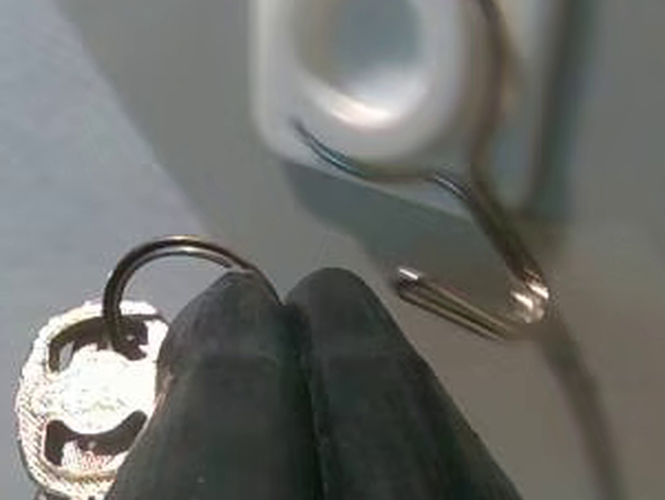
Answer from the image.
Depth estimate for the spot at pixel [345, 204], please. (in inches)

Estimated at 5.1 inches.

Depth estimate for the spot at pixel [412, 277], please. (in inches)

Estimated at 5.0 inches.

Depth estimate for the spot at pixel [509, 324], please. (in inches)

Estimated at 4.7 inches.

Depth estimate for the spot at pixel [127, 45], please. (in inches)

Estimated at 6.0 inches.

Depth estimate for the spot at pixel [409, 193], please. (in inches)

Estimated at 4.6 inches.

